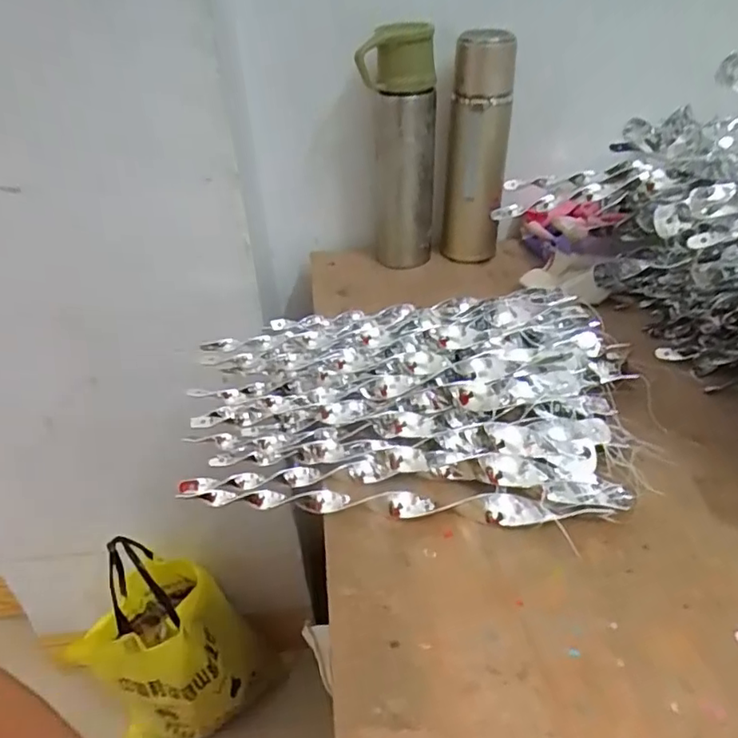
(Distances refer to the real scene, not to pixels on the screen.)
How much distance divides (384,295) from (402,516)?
346mm

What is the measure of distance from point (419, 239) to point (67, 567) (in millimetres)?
701

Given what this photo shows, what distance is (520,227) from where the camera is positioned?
763 mm

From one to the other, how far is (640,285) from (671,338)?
7.8 centimetres

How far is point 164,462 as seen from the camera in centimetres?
79.3

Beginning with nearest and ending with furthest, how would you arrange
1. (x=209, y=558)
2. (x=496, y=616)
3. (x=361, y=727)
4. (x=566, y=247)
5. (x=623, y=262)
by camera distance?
(x=361, y=727), (x=496, y=616), (x=623, y=262), (x=566, y=247), (x=209, y=558)

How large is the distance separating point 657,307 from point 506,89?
0.279m

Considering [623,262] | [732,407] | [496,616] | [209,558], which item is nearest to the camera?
[496,616]

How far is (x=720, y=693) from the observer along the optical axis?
30.1 cm

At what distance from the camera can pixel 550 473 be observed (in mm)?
393

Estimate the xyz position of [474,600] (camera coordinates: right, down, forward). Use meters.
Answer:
(0.062, 0.136, 0.344)

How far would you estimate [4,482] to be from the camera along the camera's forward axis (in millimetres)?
771

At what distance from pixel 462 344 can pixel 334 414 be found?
0.120 m

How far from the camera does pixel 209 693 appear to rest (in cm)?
82.3

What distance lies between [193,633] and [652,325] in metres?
0.710

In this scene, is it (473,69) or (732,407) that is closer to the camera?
(732,407)

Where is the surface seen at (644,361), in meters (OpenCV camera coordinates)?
(0.250, -0.007, 0.529)

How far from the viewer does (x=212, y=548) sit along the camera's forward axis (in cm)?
89.4

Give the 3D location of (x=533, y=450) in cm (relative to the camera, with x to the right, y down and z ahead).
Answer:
(11.0, 5.5, 39.1)

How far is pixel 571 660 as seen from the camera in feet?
1.035

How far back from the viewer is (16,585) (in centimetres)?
86.6

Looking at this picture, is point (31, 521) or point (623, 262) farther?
point (31, 521)

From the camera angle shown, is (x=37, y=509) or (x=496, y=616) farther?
(x=37, y=509)
